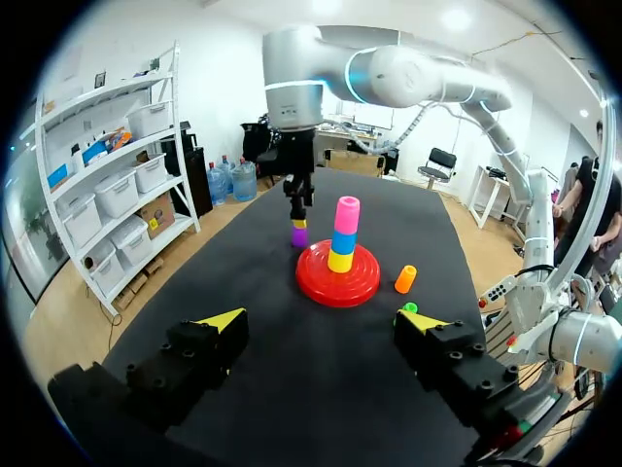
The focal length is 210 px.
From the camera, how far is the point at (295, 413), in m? About 0.198 m.
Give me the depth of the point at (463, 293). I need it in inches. Around 15.1 in.
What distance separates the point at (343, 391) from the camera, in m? It's roughly 0.229 m from the lens.
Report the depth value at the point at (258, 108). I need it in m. I'd estimate 2.373 m.
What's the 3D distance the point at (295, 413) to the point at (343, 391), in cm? approx 7.4 cm
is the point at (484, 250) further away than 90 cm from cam yes
